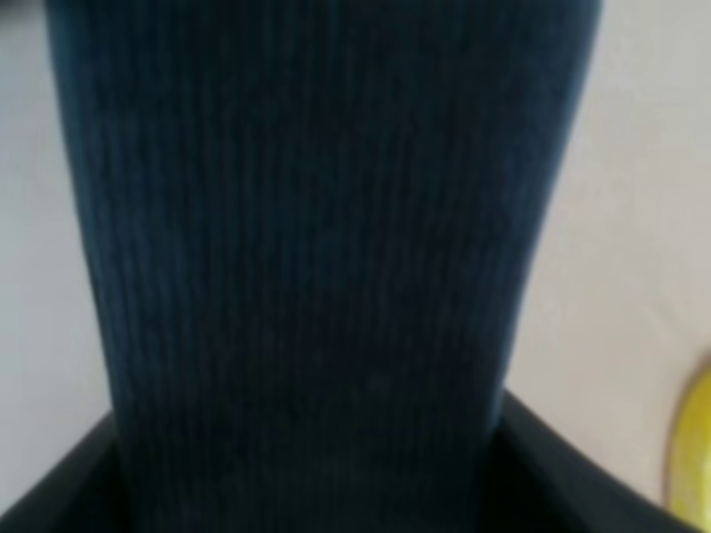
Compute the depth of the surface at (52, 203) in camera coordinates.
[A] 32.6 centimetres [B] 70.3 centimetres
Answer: A
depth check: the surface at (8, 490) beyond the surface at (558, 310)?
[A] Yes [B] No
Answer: B
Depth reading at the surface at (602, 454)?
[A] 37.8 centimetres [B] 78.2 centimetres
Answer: A
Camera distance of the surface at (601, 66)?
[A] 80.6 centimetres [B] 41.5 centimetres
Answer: B
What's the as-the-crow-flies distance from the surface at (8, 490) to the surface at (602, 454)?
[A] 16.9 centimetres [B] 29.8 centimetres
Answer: B
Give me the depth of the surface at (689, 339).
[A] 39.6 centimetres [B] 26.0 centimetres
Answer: A
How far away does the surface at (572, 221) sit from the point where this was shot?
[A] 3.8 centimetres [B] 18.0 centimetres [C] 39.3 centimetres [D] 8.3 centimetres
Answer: C
